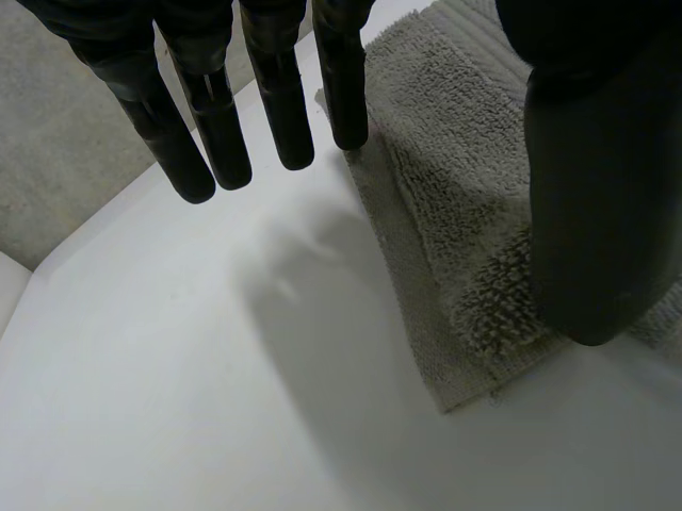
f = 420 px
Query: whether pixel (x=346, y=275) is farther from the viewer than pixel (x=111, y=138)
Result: No.
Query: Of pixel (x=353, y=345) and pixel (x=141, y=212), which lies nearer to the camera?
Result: Pixel (x=353, y=345).
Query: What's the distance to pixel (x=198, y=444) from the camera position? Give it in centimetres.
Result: About 16.4 centimeters.
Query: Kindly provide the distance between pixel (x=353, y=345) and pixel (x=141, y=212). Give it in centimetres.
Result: About 36.9 centimeters.
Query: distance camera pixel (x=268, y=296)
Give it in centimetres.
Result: About 20.0 centimeters.
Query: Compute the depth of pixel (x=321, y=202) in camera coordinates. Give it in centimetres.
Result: About 22.9 centimeters.
